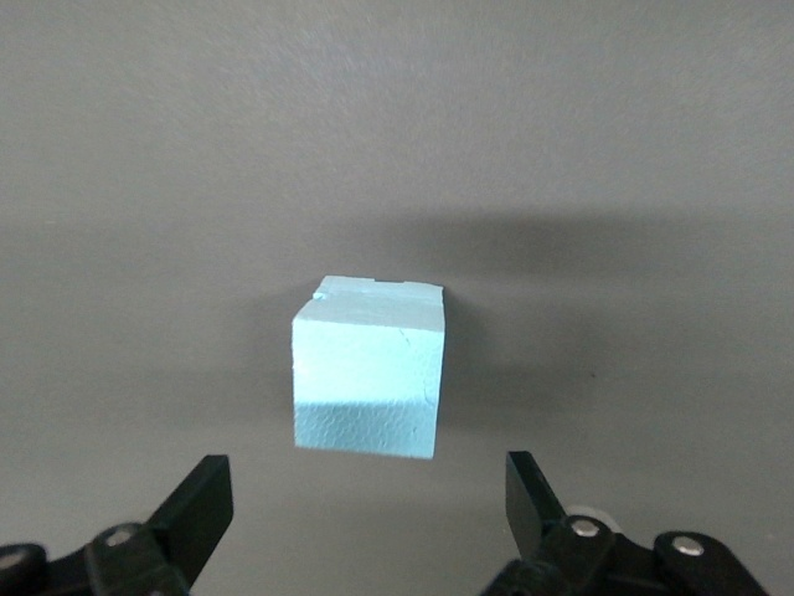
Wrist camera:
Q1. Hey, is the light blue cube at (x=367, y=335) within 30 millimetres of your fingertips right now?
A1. No

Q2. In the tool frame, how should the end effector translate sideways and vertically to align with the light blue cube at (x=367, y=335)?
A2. 2 millimetres to the left; 49 millimetres up

